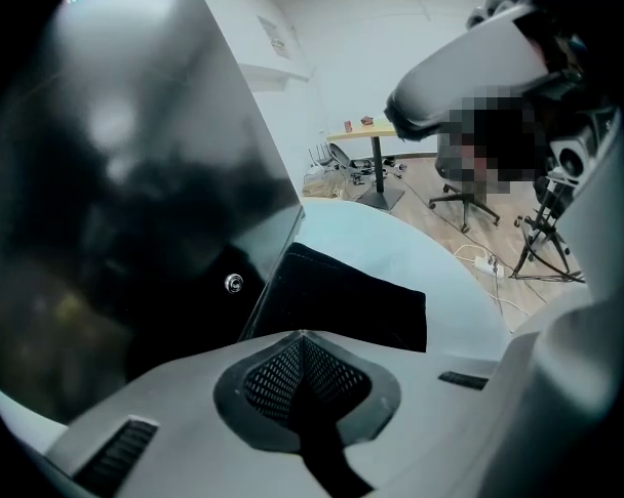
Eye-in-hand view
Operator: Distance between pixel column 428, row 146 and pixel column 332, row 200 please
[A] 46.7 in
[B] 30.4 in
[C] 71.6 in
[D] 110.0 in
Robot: [D] 110.0 in
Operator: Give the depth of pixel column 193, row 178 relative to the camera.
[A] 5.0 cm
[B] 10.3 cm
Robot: [B] 10.3 cm
